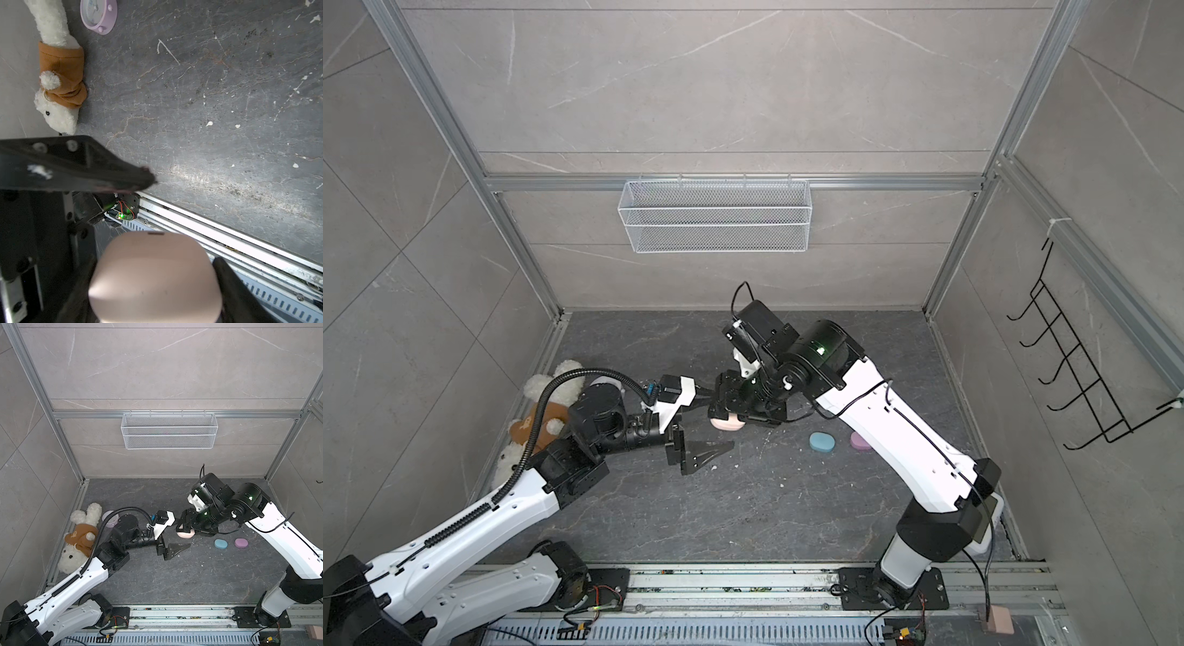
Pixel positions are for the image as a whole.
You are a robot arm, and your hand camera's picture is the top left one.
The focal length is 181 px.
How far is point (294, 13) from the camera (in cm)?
26.9
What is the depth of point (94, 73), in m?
0.485
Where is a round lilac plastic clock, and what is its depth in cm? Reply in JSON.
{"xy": [98, 12], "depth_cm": 41.1}
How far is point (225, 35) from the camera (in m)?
0.317
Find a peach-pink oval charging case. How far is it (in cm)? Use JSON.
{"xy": [156, 279], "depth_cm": 7.8}
